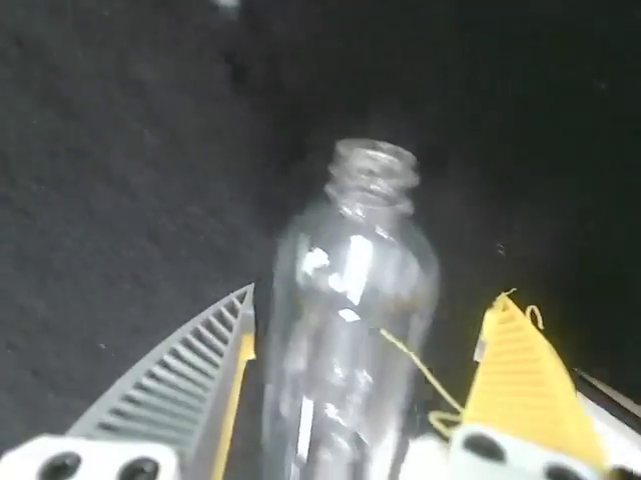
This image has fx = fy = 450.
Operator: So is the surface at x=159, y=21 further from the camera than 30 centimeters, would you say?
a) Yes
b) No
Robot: b
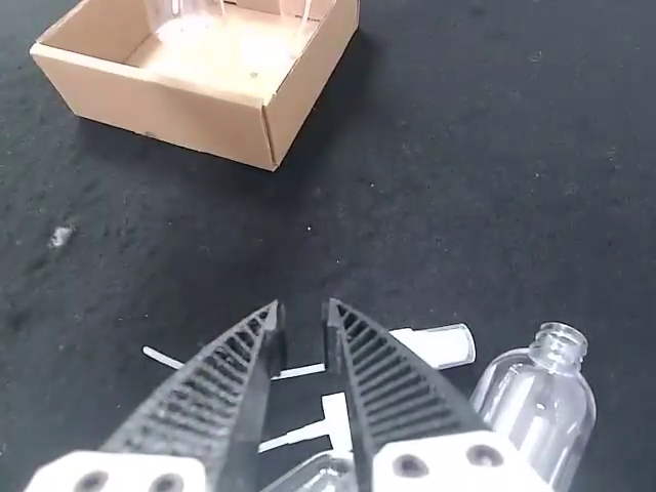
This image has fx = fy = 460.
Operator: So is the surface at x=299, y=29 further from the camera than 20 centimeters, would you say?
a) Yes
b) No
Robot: a
